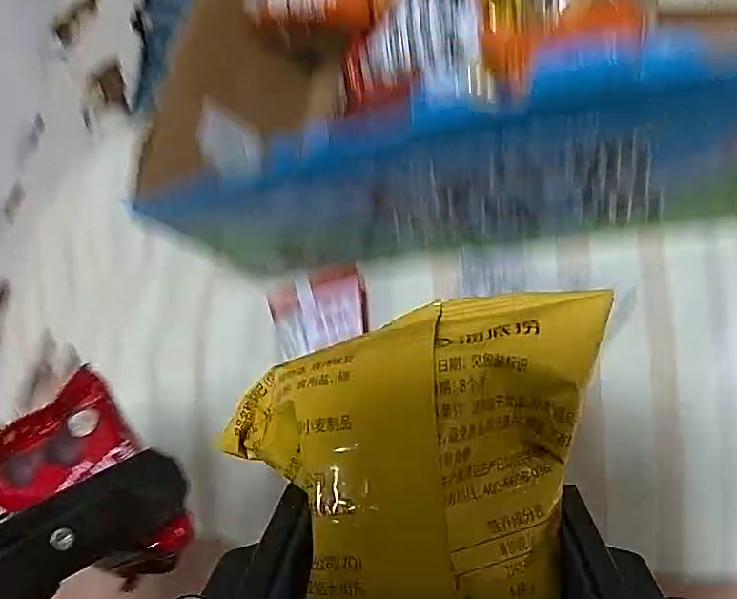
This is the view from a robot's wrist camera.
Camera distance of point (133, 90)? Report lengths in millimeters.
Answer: 1203
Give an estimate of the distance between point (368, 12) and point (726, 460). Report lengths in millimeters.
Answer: 302
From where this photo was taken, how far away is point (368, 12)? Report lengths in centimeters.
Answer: 32.4
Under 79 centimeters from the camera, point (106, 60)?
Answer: No.
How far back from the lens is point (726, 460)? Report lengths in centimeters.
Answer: 19.0
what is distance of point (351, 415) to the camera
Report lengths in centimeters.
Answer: 9.8
